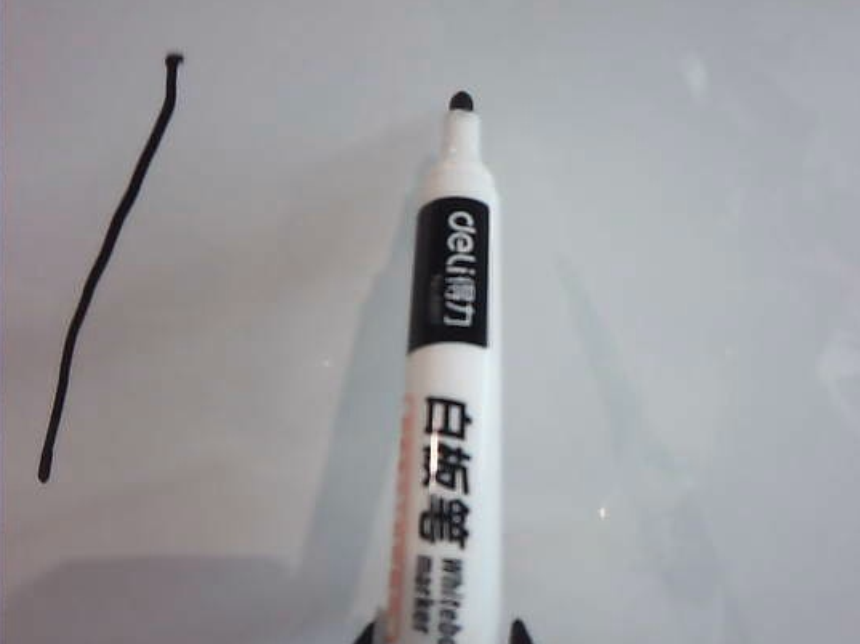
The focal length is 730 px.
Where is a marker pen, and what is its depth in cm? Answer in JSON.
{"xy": [446, 558], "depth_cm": 9.3}
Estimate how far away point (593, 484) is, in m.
0.183
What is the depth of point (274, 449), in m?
0.194
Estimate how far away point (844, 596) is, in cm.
18.2
